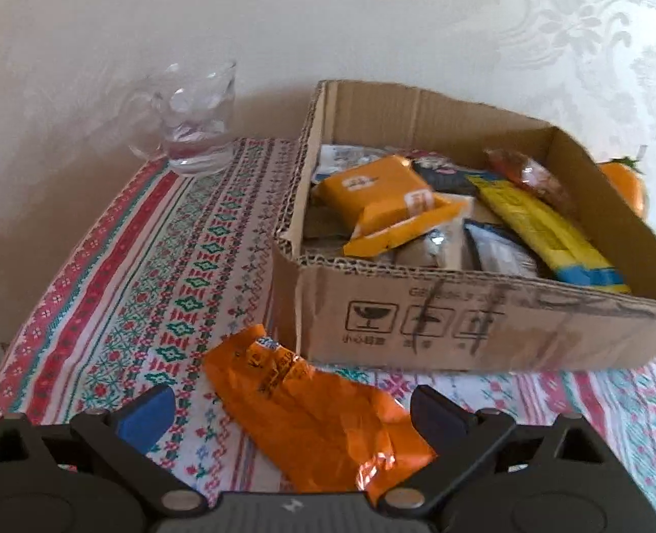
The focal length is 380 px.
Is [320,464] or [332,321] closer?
[320,464]

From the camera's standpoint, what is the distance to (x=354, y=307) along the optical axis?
0.15 m

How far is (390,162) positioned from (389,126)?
0.417ft

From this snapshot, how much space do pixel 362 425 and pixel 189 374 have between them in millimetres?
89

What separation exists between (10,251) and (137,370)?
1.725 ft

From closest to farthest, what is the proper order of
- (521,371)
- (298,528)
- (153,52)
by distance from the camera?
(298,528) < (521,371) < (153,52)

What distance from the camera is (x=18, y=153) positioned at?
36.0 cm

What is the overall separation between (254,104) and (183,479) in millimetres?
335

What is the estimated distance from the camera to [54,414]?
0.14 metres

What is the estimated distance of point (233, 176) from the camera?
322 mm

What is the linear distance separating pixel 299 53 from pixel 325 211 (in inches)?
7.25

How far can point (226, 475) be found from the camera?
0.14m

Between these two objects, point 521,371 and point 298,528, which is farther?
point 521,371

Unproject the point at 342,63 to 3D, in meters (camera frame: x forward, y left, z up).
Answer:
(0.324, -0.017, 0.193)

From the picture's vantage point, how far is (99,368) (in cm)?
16.6

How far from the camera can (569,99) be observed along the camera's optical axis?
0.32 meters

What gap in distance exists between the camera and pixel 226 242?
0.25m

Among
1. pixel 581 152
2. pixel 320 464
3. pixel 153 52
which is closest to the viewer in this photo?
pixel 320 464

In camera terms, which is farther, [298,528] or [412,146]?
[412,146]

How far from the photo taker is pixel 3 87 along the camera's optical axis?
0.30m

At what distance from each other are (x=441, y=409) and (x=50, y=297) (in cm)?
23.4

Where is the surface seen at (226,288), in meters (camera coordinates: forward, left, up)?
(0.217, 0.059, -0.013)

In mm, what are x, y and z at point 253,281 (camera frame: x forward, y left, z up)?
(225, 45, -9)
